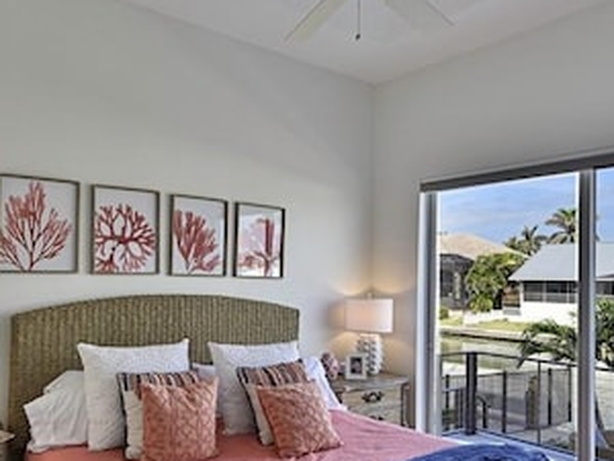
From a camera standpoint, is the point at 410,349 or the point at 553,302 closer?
the point at 553,302

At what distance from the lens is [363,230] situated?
15.3 ft

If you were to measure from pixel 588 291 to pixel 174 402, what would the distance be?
255 centimetres

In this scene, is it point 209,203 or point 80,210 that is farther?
point 209,203

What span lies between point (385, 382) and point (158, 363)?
1808 millimetres

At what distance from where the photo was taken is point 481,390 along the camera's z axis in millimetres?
4203

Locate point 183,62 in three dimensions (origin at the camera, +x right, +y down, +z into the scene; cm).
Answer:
(-80, -105, 363)

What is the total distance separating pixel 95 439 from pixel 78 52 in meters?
2.13

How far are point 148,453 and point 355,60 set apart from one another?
3161mm

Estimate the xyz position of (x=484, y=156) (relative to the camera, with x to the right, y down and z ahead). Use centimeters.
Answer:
(120, -48, 404)

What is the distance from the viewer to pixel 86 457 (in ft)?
7.72

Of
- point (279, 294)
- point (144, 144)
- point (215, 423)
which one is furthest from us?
point (279, 294)

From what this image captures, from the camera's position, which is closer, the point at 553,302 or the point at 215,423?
the point at 215,423

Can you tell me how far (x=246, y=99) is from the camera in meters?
3.95

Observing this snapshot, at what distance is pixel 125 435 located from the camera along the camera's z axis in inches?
98.6

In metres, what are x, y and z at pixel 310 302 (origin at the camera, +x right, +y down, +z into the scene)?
(0.01, 0.55, 4.18)

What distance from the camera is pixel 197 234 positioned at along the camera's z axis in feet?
11.7

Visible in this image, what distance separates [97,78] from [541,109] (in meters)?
2.74

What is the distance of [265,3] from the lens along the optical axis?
3423 mm

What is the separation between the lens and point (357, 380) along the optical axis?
156 inches

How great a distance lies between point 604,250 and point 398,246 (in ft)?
4.84

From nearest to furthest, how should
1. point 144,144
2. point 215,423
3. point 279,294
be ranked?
point 215,423
point 144,144
point 279,294

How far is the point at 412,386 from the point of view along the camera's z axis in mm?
4275
